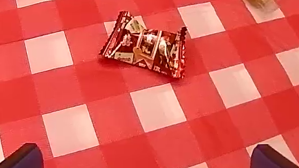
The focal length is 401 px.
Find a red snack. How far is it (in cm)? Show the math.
Position in the image: (145, 46)
Endpoints: (111, 33), (185, 55)
Span in pixels = sqrt((185 - 111)^2 + (55 - 33)^2) = 77 px
True span: about 5.0 cm
Distance = focal length * true span / span in pixels = 401 * 5.0 / 77 = 26.0 cm
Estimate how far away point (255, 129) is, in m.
0.244
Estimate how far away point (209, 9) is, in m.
0.296
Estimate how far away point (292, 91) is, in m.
0.264
